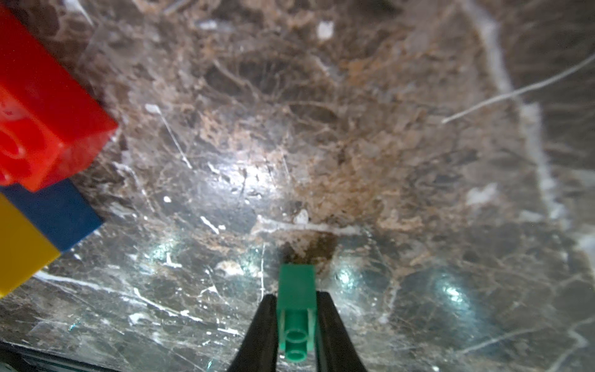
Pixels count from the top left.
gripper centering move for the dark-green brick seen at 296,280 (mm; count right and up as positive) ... -1, +15
